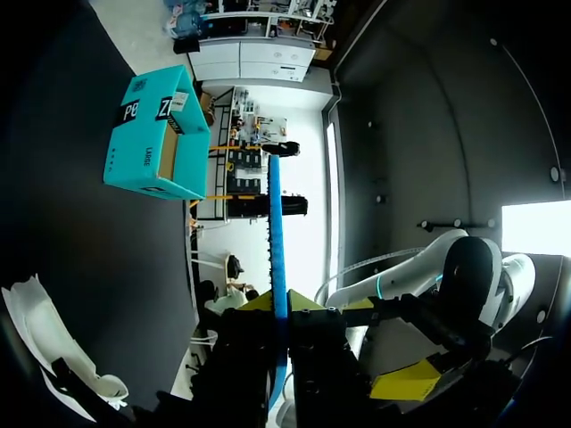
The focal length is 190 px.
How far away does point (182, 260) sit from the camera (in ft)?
2.58

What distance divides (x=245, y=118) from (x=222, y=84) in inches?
31.39

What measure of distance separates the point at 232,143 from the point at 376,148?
99.64 inches

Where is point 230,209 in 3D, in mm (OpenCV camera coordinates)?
(-751, -140, 2614)

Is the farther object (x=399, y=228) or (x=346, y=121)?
(x=346, y=121)

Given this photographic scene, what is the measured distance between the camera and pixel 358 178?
124.33 inches

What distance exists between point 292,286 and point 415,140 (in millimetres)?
3175

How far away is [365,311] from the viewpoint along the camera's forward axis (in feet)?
0.50

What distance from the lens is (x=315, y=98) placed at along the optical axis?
301.8 cm

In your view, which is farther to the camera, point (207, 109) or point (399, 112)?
point (207, 109)

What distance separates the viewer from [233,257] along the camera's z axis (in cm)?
284.5

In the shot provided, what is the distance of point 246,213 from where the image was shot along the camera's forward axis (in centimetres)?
267.4

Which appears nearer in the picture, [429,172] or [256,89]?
[429,172]

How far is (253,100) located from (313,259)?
3215mm

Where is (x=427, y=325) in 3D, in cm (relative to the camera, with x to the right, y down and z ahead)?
(14.2, 10.4, 12.2)

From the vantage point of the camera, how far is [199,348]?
259.7cm

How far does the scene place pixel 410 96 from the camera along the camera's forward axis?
1867 millimetres
